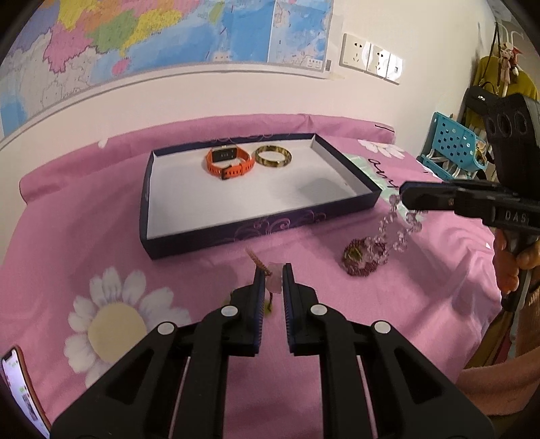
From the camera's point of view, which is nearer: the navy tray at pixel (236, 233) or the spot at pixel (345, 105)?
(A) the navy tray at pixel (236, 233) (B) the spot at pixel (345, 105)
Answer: A
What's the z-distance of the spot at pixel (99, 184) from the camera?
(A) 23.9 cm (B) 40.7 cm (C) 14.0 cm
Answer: A
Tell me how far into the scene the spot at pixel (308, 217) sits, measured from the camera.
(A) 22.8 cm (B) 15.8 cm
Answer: A
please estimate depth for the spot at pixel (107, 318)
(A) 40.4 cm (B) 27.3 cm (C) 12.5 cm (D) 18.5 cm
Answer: C
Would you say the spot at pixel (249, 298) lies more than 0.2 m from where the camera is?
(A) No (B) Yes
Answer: A
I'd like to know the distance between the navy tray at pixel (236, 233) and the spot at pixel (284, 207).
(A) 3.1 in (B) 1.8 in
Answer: A
